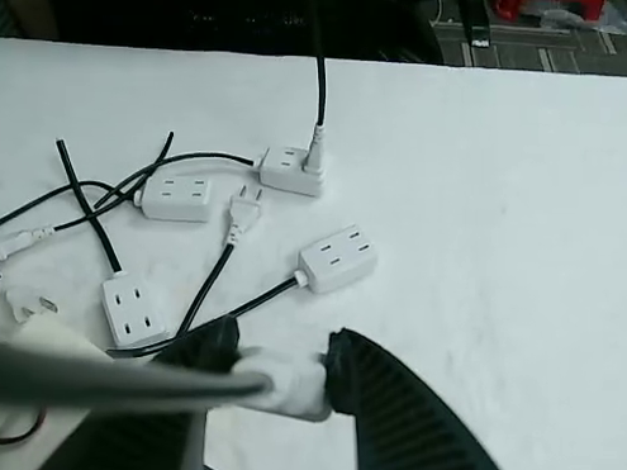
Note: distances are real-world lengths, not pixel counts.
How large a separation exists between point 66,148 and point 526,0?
1505mm

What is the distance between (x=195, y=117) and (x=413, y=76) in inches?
7.48

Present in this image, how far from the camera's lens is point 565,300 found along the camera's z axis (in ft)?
1.220

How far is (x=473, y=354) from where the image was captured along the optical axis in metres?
0.349

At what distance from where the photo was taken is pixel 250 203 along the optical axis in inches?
15.70

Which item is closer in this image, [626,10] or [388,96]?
[388,96]

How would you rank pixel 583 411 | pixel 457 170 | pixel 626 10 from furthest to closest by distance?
1. pixel 626 10
2. pixel 457 170
3. pixel 583 411

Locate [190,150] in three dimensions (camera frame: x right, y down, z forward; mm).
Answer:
(-95, -66, 445)

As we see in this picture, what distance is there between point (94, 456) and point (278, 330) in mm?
272

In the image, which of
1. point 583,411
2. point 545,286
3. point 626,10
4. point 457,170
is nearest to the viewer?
point 583,411

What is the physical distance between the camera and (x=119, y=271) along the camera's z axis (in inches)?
14.50

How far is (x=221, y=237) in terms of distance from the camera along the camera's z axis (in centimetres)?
39.6

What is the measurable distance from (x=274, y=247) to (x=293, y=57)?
209 mm

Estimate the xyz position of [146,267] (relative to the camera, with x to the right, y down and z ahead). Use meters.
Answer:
(-0.112, 0.022, 0.381)

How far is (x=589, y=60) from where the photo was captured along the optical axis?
1.503 meters

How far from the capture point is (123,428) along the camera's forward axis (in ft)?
0.307

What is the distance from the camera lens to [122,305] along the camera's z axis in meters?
0.343

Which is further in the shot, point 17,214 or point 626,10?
point 626,10

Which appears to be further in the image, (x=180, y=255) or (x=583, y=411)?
(x=180, y=255)

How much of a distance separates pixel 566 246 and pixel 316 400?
12.68 inches

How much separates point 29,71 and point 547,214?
44.2 cm

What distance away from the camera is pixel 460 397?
1.092 feet

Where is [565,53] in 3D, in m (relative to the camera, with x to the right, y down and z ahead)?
(0.642, -0.462, 1.519)
